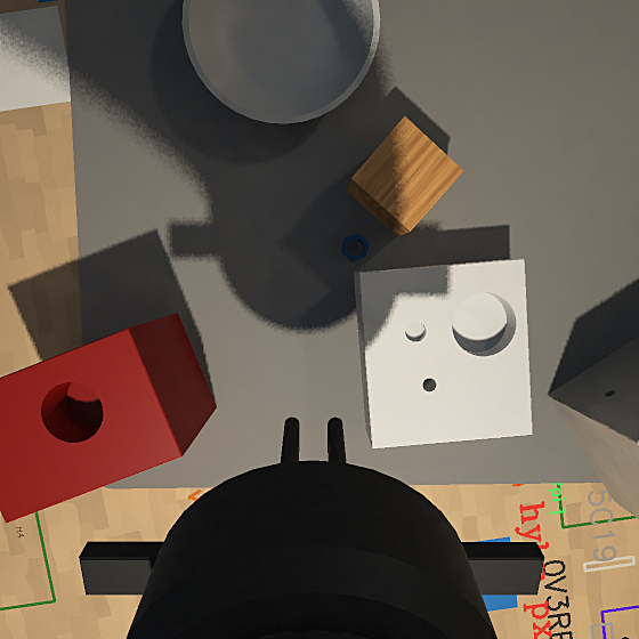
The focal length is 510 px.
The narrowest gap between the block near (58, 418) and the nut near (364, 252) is 9 cm.
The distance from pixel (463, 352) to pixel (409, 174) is 9 cm.
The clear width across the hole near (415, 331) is 1 cm.
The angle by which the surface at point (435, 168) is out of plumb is 90 deg.
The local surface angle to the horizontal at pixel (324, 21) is 3 deg.
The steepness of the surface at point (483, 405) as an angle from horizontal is 0 deg.
